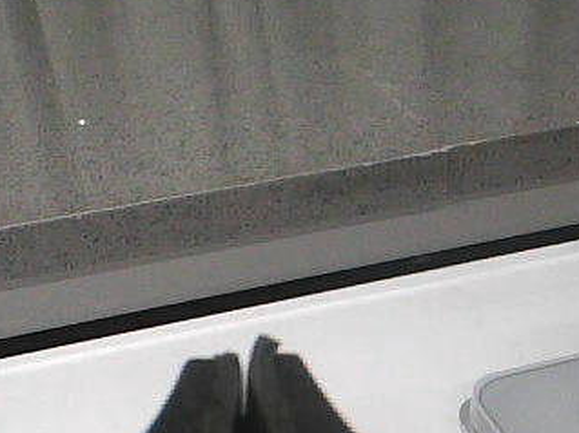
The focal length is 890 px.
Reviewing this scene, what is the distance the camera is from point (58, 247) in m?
0.55

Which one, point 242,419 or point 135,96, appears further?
point 135,96

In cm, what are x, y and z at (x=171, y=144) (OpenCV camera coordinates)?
(-8.4, -5.2, 63.2)

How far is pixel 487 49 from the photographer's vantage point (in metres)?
0.77

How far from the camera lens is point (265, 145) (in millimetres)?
618

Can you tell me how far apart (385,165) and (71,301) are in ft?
0.74

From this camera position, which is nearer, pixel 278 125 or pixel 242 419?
pixel 242 419

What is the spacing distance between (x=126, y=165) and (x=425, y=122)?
0.698ft

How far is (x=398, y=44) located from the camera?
801mm

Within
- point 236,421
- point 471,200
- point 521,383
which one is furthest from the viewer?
point 471,200

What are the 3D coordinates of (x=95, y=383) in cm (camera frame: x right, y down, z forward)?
(-12.0, 10.3, 54.7)

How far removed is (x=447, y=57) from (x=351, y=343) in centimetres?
30.1

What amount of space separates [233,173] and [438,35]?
0.32 meters

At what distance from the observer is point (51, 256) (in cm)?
55.2

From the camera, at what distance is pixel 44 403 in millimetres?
534

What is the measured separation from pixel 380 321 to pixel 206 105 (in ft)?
0.74

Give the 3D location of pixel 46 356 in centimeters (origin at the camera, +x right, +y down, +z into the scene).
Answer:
(-15.9, 9.1, 57.5)

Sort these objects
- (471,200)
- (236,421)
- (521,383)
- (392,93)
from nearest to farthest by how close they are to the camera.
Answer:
1. (236,421)
2. (521,383)
3. (471,200)
4. (392,93)

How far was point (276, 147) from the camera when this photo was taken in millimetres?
614

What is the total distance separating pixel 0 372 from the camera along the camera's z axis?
56.2cm

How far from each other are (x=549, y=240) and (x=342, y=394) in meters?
0.24

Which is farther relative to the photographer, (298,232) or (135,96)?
(135,96)

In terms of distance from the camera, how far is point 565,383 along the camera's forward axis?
474 millimetres
